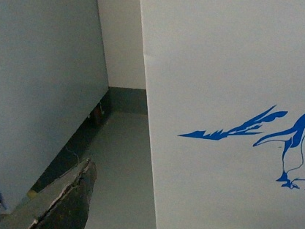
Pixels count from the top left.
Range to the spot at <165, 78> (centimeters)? 30.1 centimetres.
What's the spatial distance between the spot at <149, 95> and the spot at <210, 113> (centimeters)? 6.9 centimetres.
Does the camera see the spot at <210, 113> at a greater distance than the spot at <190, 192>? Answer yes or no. No.
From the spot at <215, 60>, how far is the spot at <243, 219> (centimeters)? 22.4 centimetres.
